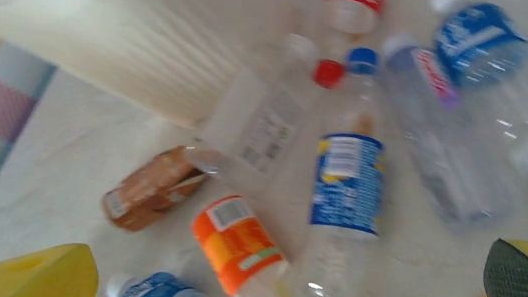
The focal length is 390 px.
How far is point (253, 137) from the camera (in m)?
0.367
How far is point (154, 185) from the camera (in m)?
0.405
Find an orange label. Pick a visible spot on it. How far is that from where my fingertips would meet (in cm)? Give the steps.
Where the fingertips would meet: at (290, 262), depth: about 9.3 cm
Orange label: at (236, 245), depth: about 33.1 cm
Ahead = object depth - fingertip depth = 33.1 - 9.3 = 23.8 cm
Right of the fingertips: about -4.2 cm
Down from the fingertips: about 7.6 cm
Total distance = sqrt(ahead^2 + right^2 + down^2) = sqrt(23.8^2 + (-4.2)^2 + 7.6^2) = 25.3 cm
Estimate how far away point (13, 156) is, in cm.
64.1
